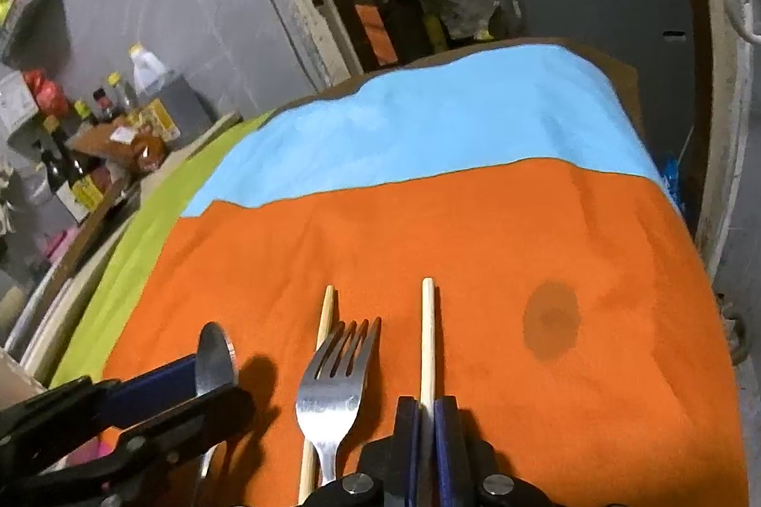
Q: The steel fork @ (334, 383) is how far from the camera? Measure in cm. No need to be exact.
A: 13
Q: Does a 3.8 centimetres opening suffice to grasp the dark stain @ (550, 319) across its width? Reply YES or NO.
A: YES
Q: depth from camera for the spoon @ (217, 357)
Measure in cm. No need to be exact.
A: 14
